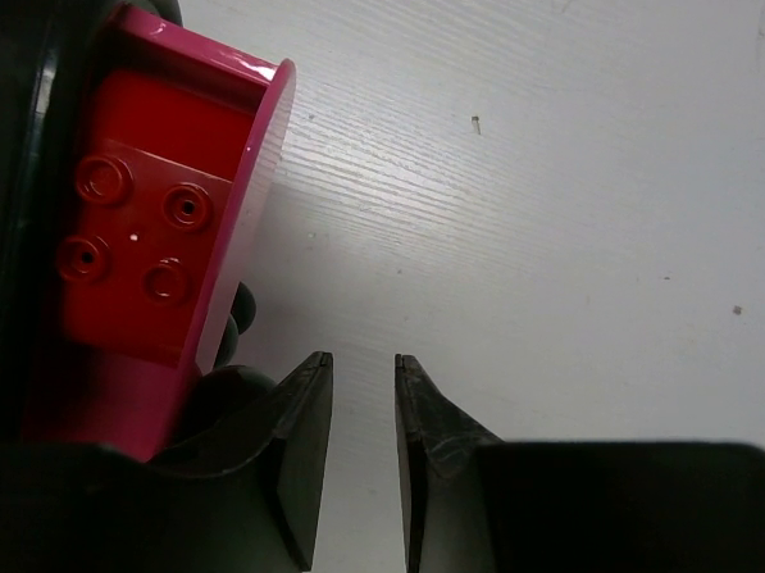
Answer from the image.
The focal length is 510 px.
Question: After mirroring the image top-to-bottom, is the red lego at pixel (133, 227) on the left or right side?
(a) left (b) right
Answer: a

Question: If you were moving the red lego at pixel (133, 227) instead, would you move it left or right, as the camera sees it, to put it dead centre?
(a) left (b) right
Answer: b

